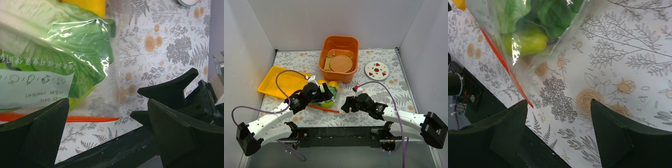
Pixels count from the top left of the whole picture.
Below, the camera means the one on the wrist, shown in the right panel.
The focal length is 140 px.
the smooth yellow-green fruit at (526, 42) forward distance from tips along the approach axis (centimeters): 8.2
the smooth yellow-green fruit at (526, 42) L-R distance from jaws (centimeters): left by 4.4
